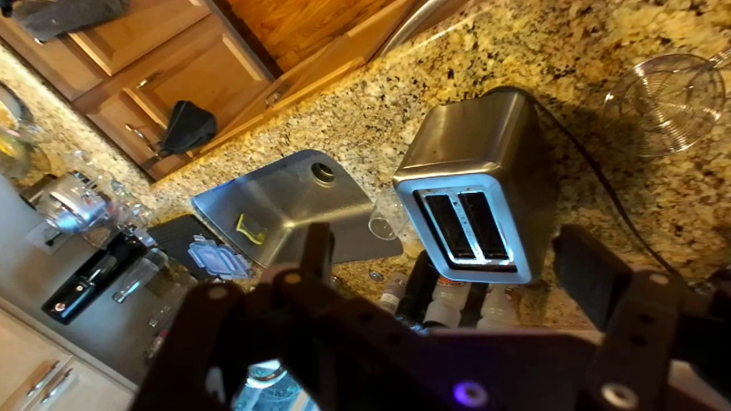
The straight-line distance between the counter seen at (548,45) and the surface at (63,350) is 1.90 metres.
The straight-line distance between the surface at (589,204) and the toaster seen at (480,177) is 0.33 metres.
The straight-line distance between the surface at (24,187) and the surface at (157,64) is 0.85 metres.
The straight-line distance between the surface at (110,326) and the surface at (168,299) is 0.25 metres.
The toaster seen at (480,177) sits 0.56 metres from the camera.
